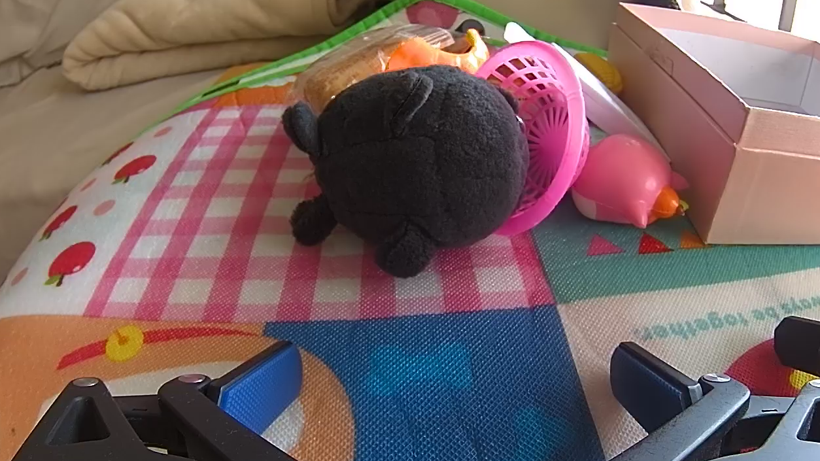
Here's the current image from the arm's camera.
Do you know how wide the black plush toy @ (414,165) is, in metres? 0.08 metres, roughly.
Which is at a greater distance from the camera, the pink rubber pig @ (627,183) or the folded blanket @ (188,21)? It's the folded blanket.
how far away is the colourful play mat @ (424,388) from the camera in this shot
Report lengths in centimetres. Maybe 15 centimetres.
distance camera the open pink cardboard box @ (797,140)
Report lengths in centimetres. Looks like 17 centimetres.
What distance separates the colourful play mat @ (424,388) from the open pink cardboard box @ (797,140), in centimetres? It's about 18 centimetres.
